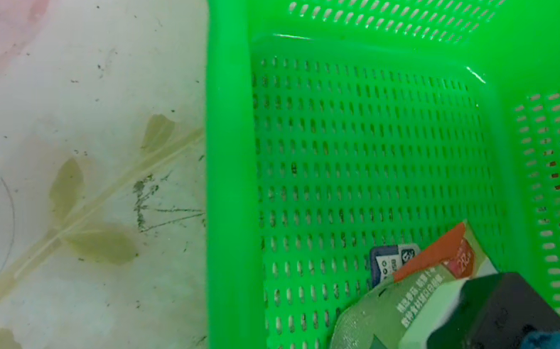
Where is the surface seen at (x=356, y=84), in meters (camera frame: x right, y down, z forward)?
(0.047, -0.052, 0.282)

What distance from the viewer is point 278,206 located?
0.25 m

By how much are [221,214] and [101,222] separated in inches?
3.89

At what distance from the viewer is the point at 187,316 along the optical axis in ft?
0.75

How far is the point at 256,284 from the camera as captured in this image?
0.14 meters

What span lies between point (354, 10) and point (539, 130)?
0.15 meters

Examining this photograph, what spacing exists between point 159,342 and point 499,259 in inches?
8.21

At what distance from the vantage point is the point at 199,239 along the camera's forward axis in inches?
9.29

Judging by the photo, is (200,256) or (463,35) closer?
(200,256)

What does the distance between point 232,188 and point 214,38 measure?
4.6cm

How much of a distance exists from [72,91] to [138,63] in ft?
0.11

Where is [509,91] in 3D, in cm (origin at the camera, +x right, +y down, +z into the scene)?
(15.9, -5.4, 31.3)

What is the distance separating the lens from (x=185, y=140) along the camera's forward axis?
0.795 feet

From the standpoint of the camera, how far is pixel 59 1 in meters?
0.23

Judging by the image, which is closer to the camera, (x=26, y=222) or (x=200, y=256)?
(x=26, y=222)

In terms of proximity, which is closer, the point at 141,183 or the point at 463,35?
the point at 141,183

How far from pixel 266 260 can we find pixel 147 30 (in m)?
0.12

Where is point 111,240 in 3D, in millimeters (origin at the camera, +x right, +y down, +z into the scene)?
(-73, 26, 222)

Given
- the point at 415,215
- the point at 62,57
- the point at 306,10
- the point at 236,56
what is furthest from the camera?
the point at 415,215

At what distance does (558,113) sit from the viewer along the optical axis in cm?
28.8

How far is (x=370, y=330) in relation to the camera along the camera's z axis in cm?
22.7

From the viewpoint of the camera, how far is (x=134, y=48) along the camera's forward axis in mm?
241

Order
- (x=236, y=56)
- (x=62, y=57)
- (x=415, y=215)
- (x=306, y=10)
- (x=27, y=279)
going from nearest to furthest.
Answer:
(x=236, y=56) < (x=27, y=279) < (x=62, y=57) < (x=306, y=10) < (x=415, y=215)
